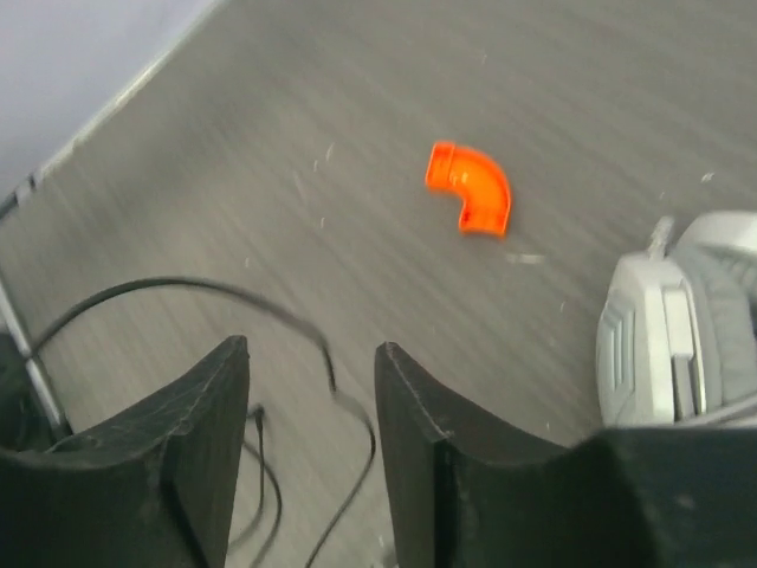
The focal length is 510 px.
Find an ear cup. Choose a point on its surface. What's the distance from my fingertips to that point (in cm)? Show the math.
Where the fingertips would meet: pixel (309, 352), depth: about 14.9 cm
Ear cup: pixel (729, 346), depth: about 21.4 cm
Forward = object depth - fingertip depth = 21.4 - 14.9 = 6.5 cm
Right of the fingertips: about 17.6 cm
Down from the fingertips: about 0.6 cm
Distance = sqrt(forward^2 + right^2 + down^2) = sqrt(6.5^2 + 17.6^2 + 0.6^2) = 18.8 cm
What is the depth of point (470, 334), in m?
0.355
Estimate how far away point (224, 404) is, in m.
0.114
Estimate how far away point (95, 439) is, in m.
0.077
